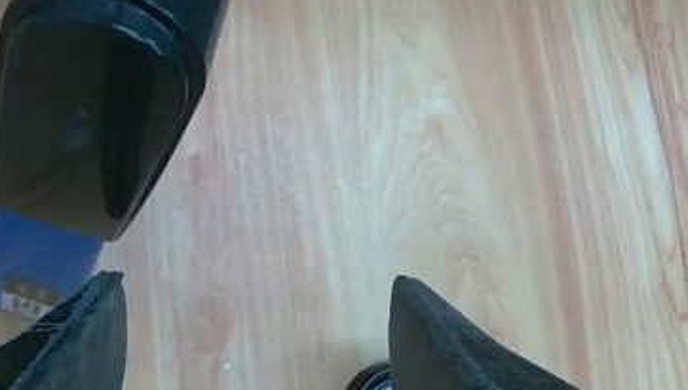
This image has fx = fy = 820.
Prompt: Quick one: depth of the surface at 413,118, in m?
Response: ~0.299 metres

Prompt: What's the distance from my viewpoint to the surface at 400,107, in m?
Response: ~0.298 metres

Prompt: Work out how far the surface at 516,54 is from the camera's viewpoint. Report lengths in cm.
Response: ~32.3 centimetres

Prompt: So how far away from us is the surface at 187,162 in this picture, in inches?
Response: ~10.3 inches

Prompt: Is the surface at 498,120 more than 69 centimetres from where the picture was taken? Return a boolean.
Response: False

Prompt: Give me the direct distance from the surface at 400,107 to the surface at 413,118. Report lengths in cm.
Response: ~0.6 centimetres

